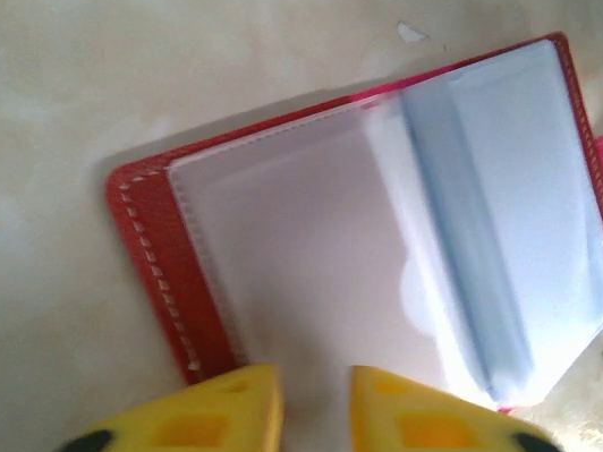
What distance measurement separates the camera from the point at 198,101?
93mm

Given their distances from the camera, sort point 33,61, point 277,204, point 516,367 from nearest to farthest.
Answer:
point 33,61 → point 277,204 → point 516,367

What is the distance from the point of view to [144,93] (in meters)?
0.088

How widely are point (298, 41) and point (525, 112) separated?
75mm

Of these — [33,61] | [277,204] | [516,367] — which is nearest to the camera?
[33,61]

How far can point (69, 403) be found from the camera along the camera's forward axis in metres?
0.079

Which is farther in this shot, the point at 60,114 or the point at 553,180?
the point at 553,180

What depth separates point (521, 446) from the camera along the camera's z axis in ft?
0.199

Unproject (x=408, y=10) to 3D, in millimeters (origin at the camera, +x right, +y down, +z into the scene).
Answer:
(30, -61, 124)

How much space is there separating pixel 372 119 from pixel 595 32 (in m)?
0.129

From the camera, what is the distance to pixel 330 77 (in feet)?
0.360

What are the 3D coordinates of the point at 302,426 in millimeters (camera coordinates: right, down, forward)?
(0, 45, 99)

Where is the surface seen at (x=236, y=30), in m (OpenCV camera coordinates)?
(-0.014, -0.043, 0.098)

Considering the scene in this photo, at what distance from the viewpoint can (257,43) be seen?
10.0cm

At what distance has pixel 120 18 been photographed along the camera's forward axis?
8.6cm

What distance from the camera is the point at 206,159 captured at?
0.093m

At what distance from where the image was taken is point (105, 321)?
8.3 centimetres

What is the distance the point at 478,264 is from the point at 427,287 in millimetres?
17

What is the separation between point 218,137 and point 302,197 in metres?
0.023

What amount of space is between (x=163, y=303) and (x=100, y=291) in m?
0.012

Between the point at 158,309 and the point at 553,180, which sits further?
the point at 553,180

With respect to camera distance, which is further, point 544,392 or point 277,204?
point 544,392

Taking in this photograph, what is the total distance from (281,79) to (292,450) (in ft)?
0.274
